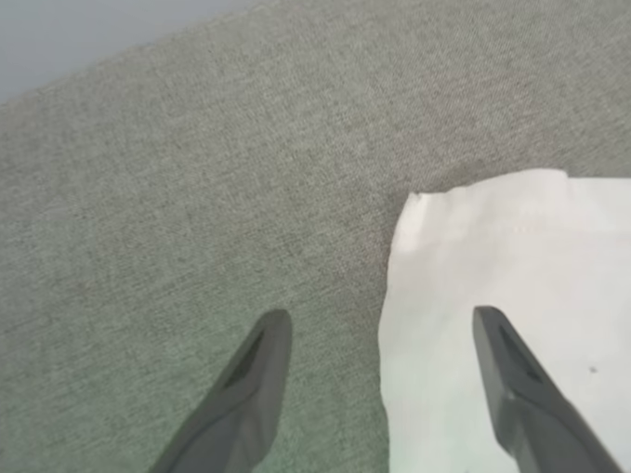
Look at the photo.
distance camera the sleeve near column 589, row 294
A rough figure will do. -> The sleeve near column 589, row 294 sits 6 inches from the camera.
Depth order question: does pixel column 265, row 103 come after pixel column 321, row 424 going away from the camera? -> Yep.
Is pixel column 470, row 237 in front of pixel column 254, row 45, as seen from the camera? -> Yep.
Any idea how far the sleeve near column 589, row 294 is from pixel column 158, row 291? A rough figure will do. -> The Euclidean distance from the sleeve near column 589, row 294 to pixel column 158, row 291 measures 6 inches.
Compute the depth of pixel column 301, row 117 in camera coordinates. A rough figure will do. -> Judging by eye, pixel column 301, row 117 is 8 inches from the camera.
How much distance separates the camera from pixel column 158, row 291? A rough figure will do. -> The distance between the lens and pixel column 158, row 291 is 7 inches.
